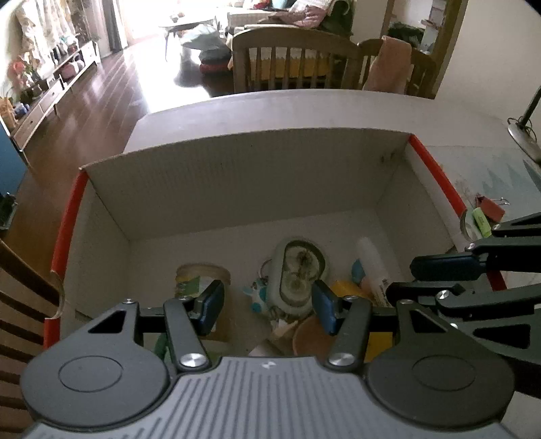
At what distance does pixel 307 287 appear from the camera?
19.8 centimetres

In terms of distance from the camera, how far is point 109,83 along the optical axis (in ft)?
7.23

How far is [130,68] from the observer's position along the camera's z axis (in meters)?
2.42

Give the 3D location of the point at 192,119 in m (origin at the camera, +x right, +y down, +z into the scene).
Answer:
(-0.121, -0.170, 0.368)

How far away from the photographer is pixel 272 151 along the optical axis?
7.49 inches

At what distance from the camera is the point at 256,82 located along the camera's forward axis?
1564 millimetres

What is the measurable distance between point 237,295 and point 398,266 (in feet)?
0.54

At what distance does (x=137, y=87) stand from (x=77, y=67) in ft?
4.22

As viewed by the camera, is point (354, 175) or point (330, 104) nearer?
point (354, 175)

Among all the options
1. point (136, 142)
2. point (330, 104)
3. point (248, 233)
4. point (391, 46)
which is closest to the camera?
point (248, 233)

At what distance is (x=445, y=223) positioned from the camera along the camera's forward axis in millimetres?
165

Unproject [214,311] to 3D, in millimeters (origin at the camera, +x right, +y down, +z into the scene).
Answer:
(-28, 45, 126)

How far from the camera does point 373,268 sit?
7.15 inches

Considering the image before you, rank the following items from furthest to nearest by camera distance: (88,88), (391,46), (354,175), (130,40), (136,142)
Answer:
(130,40) > (88,88) > (391,46) > (136,142) > (354,175)

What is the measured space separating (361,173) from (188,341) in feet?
0.69

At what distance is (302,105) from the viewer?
40.0 centimetres

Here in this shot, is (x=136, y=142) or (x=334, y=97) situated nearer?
(x=136, y=142)

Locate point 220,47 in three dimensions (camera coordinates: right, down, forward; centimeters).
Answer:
(-42.4, -160.8, 184.5)

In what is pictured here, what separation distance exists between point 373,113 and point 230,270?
0.38 meters

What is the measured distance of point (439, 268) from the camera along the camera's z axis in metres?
0.14

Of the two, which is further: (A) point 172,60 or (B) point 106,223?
(A) point 172,60

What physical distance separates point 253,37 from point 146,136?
0.61 m

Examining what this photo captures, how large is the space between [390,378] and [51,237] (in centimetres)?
164.9
